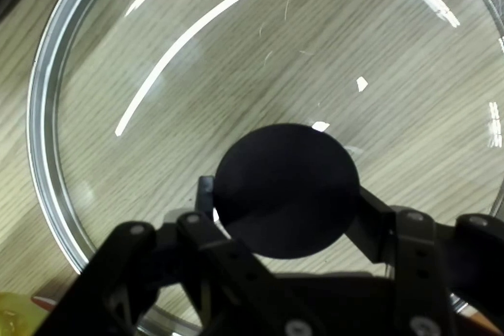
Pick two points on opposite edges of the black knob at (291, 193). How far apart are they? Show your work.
Physical size ≈ 5.7 cm
Edges: (219, 164), (353, 218)
Size in the image = √((353 - 219)² + (218 - 164)²) = 144 px
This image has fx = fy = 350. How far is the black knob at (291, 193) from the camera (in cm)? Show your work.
Distance = focal length · physical size / size in the image = 350 · 5.7 / 144 = 13.9 cm
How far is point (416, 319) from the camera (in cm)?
7.0
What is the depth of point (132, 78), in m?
0.203
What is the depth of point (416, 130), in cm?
19.5
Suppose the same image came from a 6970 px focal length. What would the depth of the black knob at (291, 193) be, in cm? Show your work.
Distance = focal length · physical size / size in the image = 6970 · 5.7 / 144 = 275.9 cm
